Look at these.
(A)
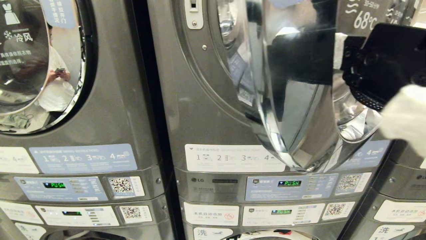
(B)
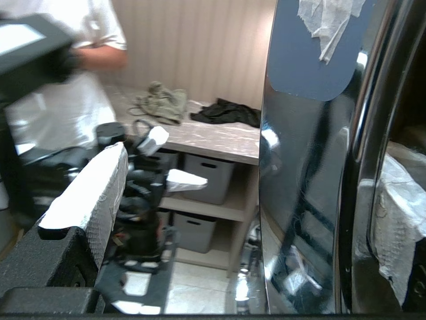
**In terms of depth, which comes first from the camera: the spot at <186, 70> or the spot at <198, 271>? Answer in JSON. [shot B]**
{"result": "spot at <186, 70>"}

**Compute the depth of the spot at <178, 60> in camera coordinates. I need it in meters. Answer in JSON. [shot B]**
{"result_m": 1.40}

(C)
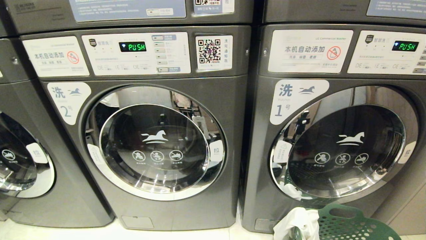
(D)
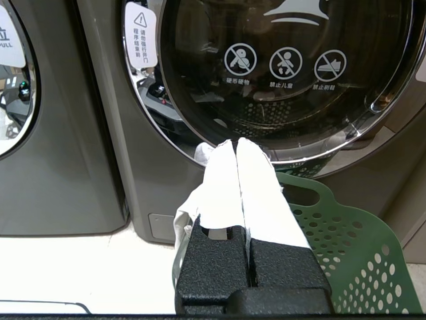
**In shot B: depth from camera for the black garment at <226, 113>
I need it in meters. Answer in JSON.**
{"result_m": 1.34}

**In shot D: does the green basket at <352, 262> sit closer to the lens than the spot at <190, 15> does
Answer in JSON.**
{"result": false}

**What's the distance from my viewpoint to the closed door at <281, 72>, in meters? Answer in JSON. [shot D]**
{"result_m": 0.48}

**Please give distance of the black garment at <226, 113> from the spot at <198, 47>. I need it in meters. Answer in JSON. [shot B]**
{"result_m": 0.35}

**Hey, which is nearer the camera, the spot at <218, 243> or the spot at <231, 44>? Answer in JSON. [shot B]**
{"result": "spot at <231, 44>"}

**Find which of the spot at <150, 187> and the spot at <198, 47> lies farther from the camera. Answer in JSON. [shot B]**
{"result": "spot at <198, 47>"}

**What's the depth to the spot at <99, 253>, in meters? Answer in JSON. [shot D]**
{"result_m": 0.82}

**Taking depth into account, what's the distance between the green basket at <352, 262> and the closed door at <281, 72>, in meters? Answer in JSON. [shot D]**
{"result_m": 0.45}

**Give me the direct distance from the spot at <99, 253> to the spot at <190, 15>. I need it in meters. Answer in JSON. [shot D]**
{"result_m": 0.68}

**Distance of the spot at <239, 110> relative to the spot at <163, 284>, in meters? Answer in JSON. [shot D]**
{"result_m": 0.51}

